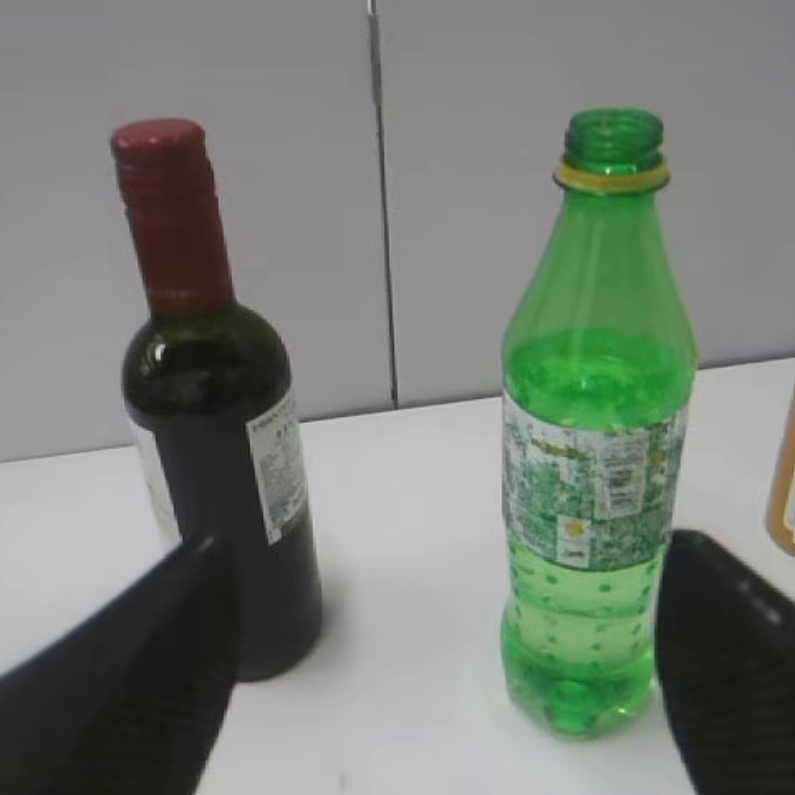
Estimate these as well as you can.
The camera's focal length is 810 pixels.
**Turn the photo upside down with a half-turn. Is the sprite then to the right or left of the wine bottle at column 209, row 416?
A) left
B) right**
A)

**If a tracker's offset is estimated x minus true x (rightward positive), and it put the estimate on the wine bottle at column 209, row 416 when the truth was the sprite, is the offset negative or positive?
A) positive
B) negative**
B)

